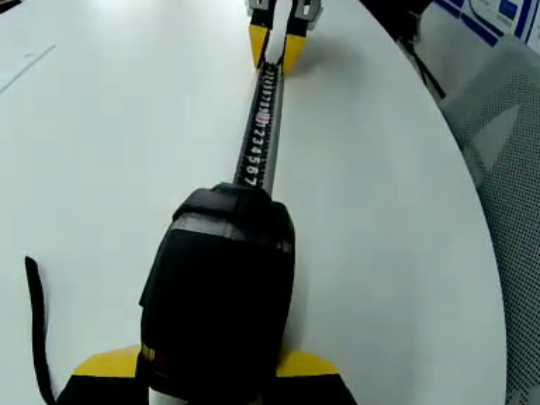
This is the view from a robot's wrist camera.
Operator: Please report the distance between the lens and the surface at (339, 176).
1. 22.7 centimeters
2. 96.3 centimeters
3. 46.7 centimeters
4. 11.0 centimeters
Robot: 1
Operator: Verify: the surface at (190, 0) has smaller depth from the camera than the surface at (414, 388).
1. No
2. Yes
Robot: 1
Operator: Would you say the surface at (234, 161) lies more than 49 centimeters from where the camera is?
1. Yes
2. No
Robot: 2
Operator: The surface at (9, 294) — depth?
1. 52.3 centimeters
2. 12.9 centimeters
3. 26.0 centimeters
4. 105.1 centimeters
Robot: 2
Operator: How far into the scene is the surface at (9, 311), counting from the camera?
1. 12.3 centimeters
2. 2.9 centimeters
3. 6.0 centimeters
Robot: 1
